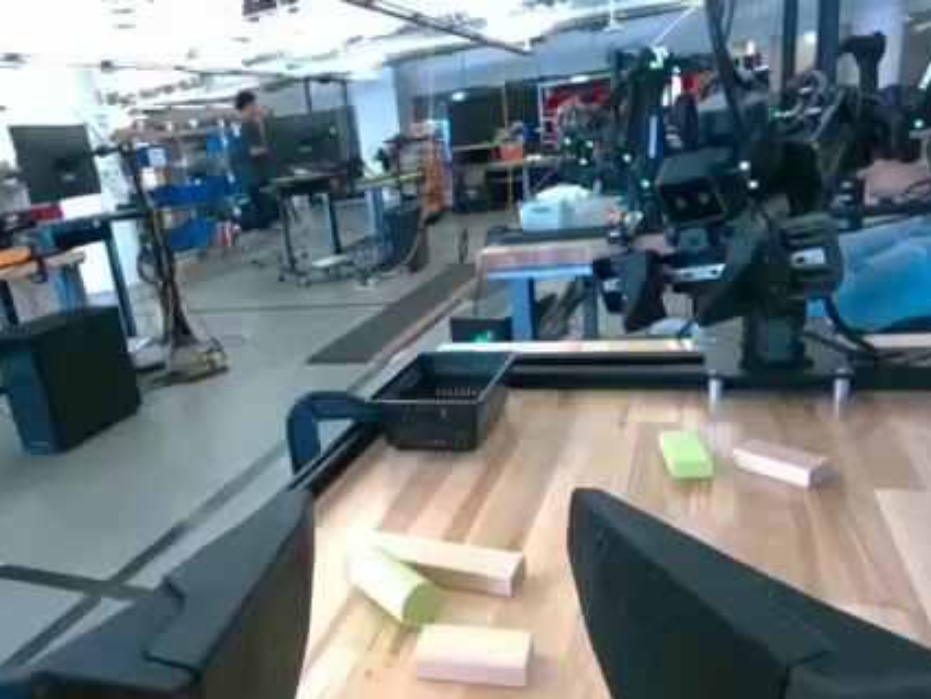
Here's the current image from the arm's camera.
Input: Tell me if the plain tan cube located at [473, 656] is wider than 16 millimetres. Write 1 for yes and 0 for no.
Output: 1
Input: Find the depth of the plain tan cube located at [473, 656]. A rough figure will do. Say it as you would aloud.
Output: three hundred sixty-seven millimetres
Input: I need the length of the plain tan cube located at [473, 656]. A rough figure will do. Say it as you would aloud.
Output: sixty millimetres
